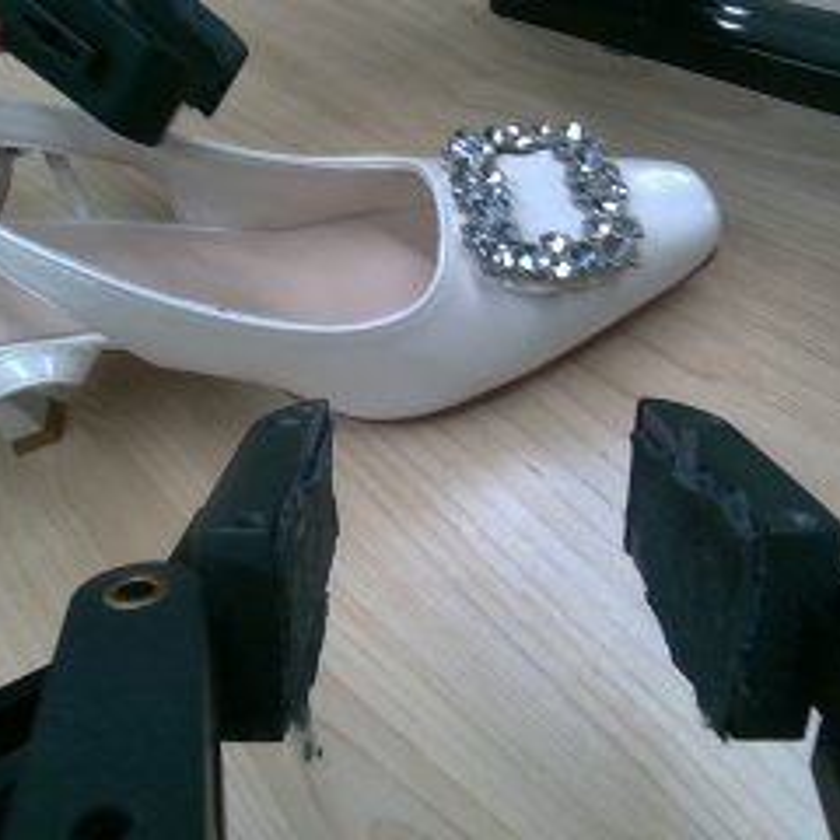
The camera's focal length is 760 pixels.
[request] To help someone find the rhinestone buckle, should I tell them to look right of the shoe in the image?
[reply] yes
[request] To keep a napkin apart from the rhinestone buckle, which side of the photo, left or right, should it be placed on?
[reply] left
